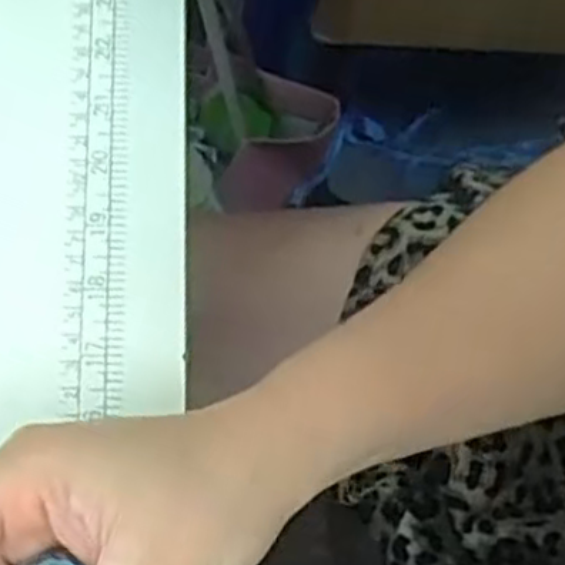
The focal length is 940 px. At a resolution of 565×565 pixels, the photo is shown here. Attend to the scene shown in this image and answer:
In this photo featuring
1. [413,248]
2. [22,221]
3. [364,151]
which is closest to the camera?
[22,221]

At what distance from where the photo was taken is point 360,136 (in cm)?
91.4

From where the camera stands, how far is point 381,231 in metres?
0.534

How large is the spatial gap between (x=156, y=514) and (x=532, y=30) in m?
0.521

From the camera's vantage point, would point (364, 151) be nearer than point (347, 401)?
No

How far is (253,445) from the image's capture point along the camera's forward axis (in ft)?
0.883

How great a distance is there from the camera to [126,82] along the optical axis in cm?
38.1

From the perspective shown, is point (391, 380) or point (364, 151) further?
point (364, 151)

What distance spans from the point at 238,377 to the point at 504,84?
46.9 cm

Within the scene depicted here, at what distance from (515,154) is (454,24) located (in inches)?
8.86

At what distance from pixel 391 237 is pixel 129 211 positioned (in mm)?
209

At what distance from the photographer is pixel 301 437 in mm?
277

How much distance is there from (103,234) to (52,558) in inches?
5.47

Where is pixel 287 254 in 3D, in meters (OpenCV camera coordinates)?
(0.002, -0.015, 0.532)

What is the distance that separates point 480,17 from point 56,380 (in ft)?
1.438

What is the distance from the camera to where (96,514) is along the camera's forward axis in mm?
244

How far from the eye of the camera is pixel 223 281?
51.6cm

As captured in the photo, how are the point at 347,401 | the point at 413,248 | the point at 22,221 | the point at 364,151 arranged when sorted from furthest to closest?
the point at 364,151, the point at 413,248, the point at 22,221, the point at 347,401

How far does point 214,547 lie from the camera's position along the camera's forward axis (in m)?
0.250

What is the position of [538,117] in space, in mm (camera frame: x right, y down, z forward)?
(229, -147, 889)

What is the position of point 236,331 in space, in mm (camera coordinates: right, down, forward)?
(-25, 27, 508)

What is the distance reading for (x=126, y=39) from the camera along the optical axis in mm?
389

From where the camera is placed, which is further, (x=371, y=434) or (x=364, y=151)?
(x=364, y=151)
